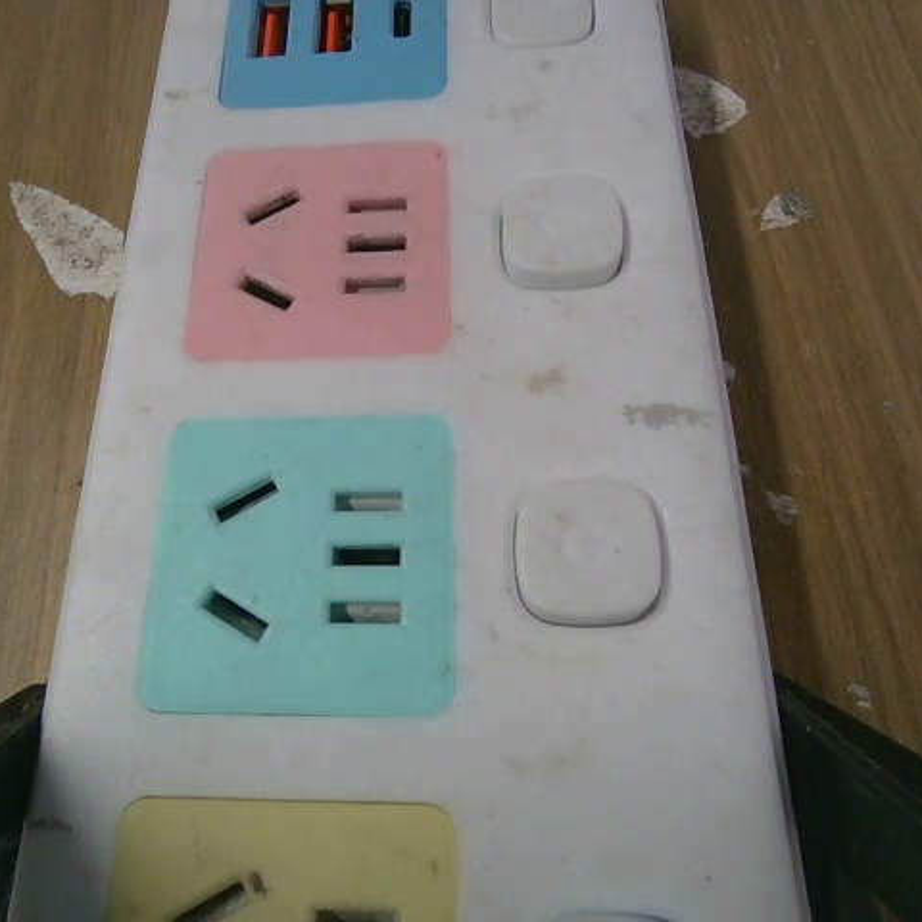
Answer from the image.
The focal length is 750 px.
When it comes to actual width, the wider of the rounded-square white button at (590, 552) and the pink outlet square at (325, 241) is the pink outlet square.
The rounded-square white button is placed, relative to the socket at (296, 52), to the right in this shot.
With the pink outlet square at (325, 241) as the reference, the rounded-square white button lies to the right in the picture.
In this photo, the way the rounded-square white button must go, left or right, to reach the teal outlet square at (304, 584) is left.
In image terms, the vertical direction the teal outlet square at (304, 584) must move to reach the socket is up.
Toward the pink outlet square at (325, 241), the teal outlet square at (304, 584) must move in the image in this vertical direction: up.
